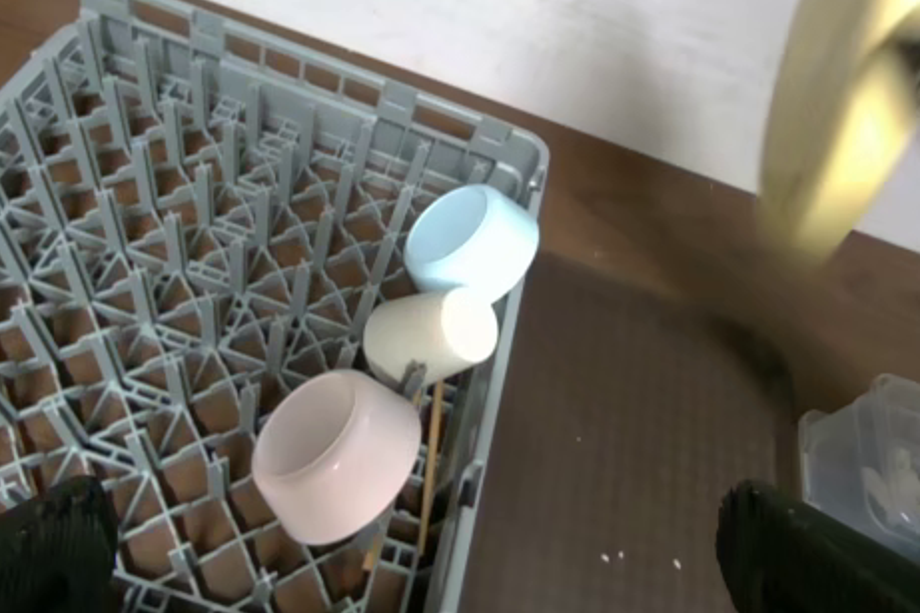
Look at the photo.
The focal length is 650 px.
Question: Which way must you shift to be aligned with the cup located at x=336, y=448: left or right?
Answer: Left.

Question: what depth is the cup located at x=336, y=448 at
Round it.
Answer: 40 centimeters.

